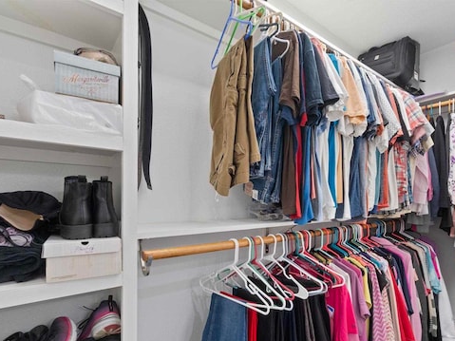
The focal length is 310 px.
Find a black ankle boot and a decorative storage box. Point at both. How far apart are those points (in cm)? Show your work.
Black ankle boot: at (76, 209), depth ≈ 107.0 cm
Decorative storage box: at (81, 257), depth ≈ 104.3 cm
Gap in the image plane ≈ 16.8 cm
Depth gap = 107.0 - 104.3 = 2.7 cm
Distance = √(gap in the image plane² + depth gap²) = √(16.8² + 2.7²) = 17.0 cm
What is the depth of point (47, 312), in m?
1.325
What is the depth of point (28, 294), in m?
0.983
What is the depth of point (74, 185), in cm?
107.7
